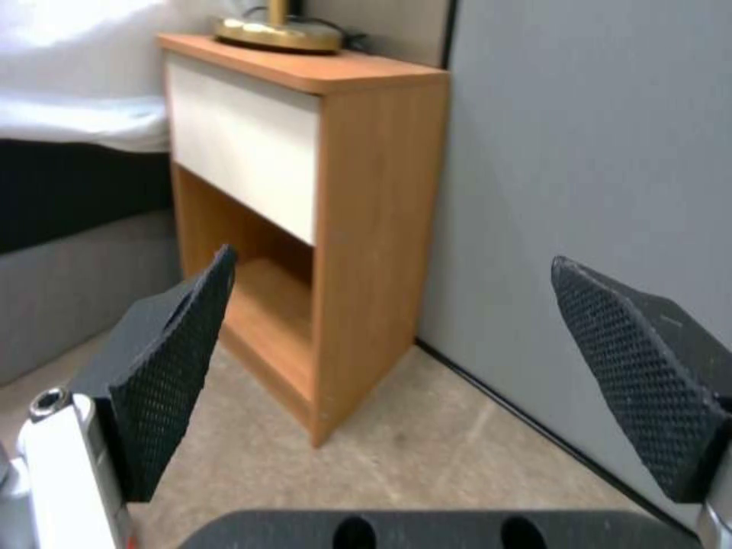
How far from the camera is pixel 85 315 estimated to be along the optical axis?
72.4 centimetres

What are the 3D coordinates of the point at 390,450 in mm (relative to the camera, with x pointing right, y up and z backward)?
(40, -226, -631)

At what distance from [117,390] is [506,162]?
0.636m

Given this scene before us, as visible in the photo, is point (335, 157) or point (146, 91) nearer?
point (335, 157)

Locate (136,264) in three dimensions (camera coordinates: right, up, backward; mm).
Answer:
(-486, 15, -776)

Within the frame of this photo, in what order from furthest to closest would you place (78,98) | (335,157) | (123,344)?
(78,98)
(335,157)
(123,344)

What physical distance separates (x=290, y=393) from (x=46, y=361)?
0.476m

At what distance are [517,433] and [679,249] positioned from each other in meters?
0.345

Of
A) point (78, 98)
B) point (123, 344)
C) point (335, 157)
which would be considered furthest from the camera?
point (78, 98)

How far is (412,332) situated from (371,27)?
48.3 cm

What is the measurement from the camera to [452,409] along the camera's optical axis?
0.718m

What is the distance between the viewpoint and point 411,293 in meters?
0.770

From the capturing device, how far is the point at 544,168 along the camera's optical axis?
1.907 ft

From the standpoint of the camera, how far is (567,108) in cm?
54.1

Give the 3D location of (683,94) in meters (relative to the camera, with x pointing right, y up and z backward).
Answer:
(0.394, 0.168, -0.457)

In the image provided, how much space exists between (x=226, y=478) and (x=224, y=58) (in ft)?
1.507

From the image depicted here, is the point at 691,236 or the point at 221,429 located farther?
the point at 221,429

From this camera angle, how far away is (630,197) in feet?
1.692

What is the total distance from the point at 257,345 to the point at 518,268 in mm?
489

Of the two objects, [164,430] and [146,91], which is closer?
[164,430]

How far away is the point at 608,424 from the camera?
0.613 metres

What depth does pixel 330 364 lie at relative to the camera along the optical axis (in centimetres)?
59.0

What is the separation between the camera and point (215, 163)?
0.602 metres
